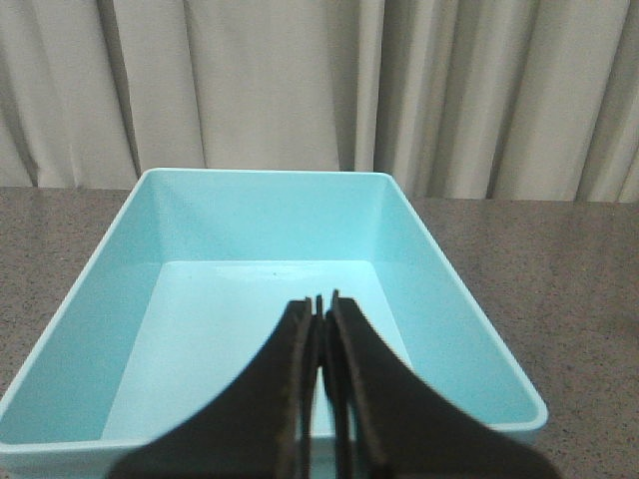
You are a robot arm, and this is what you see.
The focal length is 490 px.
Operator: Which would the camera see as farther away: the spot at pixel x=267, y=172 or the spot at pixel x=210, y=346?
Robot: spot at pixel x=267, y=172
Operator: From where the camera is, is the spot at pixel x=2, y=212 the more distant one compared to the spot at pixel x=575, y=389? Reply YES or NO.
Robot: YES
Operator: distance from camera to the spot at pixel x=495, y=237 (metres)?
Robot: 0.617
